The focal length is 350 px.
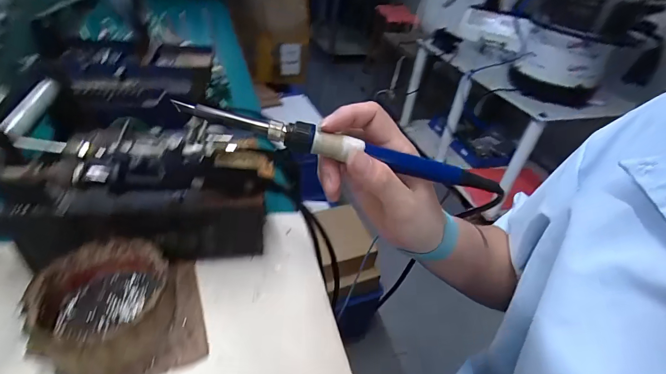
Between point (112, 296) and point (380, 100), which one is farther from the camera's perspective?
point (380, 100)

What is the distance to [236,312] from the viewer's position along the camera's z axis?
277mm

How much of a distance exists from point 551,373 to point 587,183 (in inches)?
4.68

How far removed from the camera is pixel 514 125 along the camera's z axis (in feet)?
5.747

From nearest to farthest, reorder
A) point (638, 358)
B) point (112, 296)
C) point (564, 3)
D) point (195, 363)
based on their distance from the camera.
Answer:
point (638, 358), point (195, 363), point (112, 296), point (564, 3)

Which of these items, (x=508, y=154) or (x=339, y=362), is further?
(x=508, y=154)

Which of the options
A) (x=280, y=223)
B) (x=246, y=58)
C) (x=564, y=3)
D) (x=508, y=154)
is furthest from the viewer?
(x=508, y=154)

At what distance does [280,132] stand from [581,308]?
20.5cm

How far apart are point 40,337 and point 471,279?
322 mm

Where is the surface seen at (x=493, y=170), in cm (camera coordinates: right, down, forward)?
(74.9, -7.5, 162.7)

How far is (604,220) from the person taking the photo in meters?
0.202

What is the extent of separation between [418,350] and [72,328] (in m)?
0.825

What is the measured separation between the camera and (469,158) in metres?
1.704

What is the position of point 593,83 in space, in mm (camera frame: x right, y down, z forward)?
(854, -341, 1145)

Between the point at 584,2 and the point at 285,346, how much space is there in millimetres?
1274

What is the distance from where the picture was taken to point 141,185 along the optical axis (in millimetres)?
243

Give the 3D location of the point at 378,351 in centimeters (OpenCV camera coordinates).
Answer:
(11.7, 42.1, 89.1)

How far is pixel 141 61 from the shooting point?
0.405 meters

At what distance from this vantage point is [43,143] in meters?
0.221

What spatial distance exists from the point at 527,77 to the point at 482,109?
43.8 centimetres

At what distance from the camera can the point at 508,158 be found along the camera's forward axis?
1671 millimetres

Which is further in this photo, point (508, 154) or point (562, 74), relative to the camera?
point (508, 154)

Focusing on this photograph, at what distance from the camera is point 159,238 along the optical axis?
0.274m
